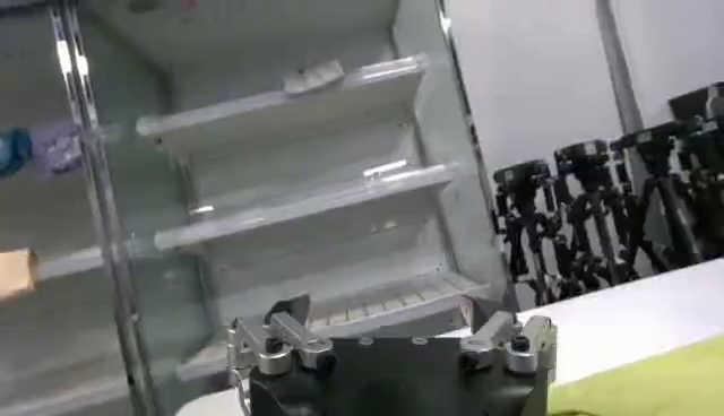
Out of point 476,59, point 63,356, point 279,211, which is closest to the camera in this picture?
point 279,211

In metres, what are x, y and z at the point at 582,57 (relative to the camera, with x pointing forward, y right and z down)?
(1.749, 1.034, -0.736)

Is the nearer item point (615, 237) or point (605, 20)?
point (615, 237)

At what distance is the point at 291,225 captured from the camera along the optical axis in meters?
1.401

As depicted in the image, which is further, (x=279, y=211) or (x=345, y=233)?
(x=345, y=233)

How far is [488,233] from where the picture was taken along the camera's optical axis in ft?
3.298

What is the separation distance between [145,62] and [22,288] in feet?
2.614

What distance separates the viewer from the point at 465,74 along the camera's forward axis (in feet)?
5.531

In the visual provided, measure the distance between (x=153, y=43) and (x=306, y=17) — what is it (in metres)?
0.512

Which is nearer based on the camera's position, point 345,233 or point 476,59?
point 345,233

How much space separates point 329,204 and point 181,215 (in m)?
0.609

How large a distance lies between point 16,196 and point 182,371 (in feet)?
2.998

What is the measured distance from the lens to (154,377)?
92.2 cm

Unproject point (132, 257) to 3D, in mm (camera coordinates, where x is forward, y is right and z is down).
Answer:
(955, -593, 114)

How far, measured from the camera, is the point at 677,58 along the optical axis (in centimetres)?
179.2

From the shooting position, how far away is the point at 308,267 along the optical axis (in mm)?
1395

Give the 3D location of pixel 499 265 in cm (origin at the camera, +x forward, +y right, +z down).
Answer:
(98.9, 36.2, 13.9)

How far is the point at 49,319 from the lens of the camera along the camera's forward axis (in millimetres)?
1273

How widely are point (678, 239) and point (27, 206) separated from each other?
2259 mm

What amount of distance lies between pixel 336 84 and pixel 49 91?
985 millimetres

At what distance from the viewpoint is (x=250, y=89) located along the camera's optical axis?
56.87 inches

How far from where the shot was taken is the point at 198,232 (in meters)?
1.036

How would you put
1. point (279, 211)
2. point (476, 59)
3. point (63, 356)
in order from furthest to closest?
point (476, 59) > point (63, 356) > point (279, 211)
